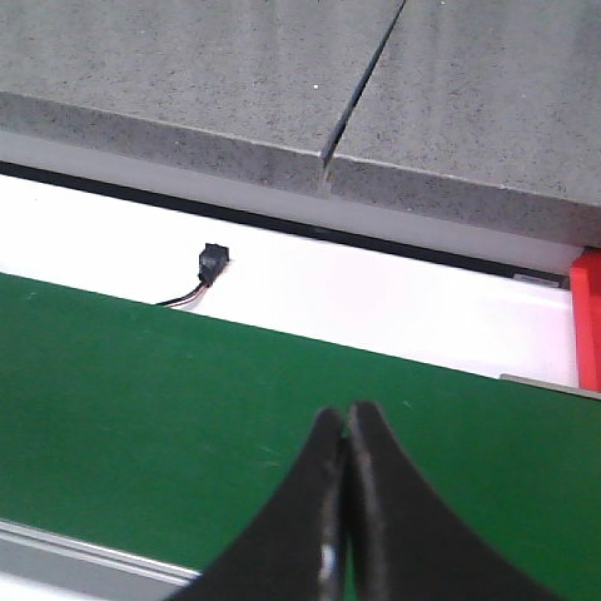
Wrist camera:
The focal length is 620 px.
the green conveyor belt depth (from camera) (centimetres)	33.0
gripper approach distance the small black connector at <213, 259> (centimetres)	39.2
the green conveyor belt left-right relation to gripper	left
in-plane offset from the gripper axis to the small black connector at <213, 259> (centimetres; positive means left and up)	[11.3, -8.9]
